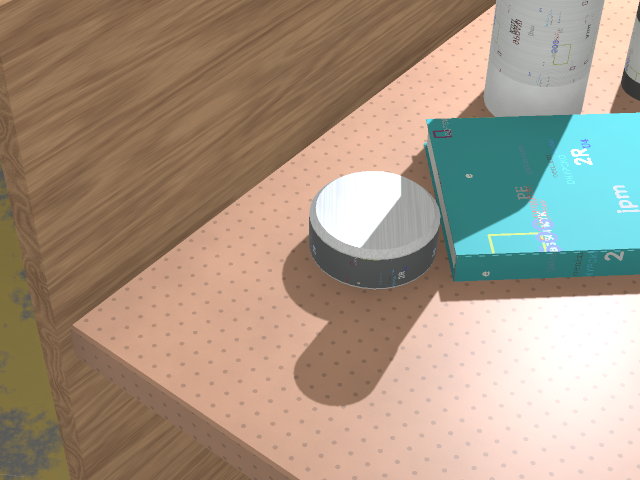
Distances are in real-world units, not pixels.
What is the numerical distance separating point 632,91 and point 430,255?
26.2cm

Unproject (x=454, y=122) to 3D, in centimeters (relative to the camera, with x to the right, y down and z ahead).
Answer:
(9.7, -8.5, 84.7)

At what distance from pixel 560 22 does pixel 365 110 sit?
163mm

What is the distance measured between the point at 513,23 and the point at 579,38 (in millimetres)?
48

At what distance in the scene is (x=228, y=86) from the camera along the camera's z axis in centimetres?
74.8

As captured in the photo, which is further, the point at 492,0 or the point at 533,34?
the point at 492,0

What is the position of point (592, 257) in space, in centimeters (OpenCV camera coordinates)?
(17.5, 1.1, 75.4)

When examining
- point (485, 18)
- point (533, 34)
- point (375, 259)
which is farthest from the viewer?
point (485, 18)

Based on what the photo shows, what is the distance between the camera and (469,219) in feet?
2.53

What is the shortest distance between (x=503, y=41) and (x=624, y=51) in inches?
6.35

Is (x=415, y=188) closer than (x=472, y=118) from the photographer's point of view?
Yes

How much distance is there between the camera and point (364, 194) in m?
0.77

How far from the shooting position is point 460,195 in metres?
0.79

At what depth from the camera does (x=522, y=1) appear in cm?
81.5

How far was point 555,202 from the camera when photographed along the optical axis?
2.573 feet

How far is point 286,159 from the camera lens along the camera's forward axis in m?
0.84

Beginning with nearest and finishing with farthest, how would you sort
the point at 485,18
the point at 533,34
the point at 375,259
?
the point at 375,259, the point at 533,34, the point at 485,18

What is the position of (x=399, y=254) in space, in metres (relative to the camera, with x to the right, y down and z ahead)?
(0.050, 0.009, 0.732)

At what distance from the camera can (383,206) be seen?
0.76 meters

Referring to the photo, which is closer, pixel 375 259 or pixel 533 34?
pixel 375 259

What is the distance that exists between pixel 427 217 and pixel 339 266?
6.5 cm

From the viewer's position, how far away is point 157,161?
0.72 metres

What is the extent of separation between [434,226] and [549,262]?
78 mm
